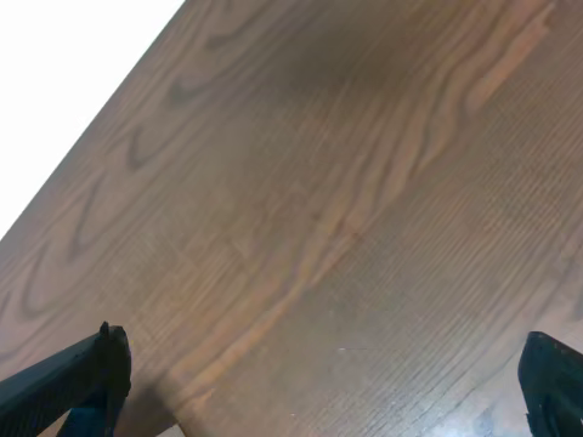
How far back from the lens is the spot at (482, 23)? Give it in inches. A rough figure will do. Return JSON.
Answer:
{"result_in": 14}
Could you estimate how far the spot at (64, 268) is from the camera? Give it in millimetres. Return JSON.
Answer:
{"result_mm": 508}
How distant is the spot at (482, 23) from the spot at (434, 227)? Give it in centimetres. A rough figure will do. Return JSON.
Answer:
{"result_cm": 19}
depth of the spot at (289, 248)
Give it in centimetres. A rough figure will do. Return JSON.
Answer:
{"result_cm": 40}
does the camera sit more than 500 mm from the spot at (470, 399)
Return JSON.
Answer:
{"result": false}
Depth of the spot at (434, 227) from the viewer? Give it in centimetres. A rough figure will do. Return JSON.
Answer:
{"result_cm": 35}
